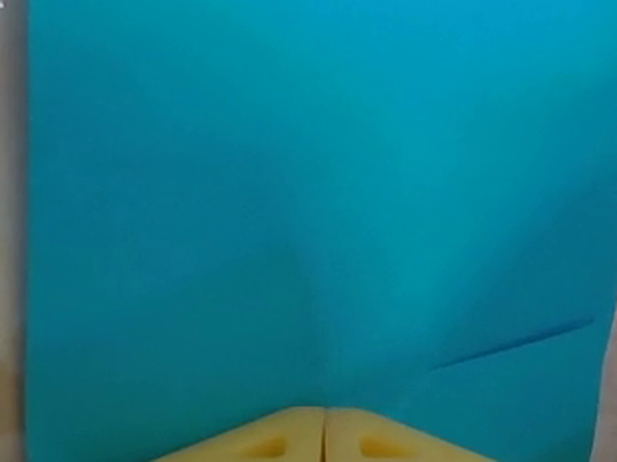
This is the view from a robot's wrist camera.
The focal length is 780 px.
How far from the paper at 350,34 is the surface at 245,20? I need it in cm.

Roughly 1.3 cm.

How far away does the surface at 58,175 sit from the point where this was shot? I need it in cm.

Roughly 6.6 cm.

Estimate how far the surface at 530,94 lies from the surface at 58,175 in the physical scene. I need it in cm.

Roughly 6.4 cm.

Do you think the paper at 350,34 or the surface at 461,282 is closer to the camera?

The paper at 350,34.

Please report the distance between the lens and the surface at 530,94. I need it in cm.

Roughly 10.3 cm.

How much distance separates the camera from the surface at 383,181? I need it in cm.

Roughly 9.0 cm.

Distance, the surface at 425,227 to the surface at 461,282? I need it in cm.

Roughly 1.2 cm.

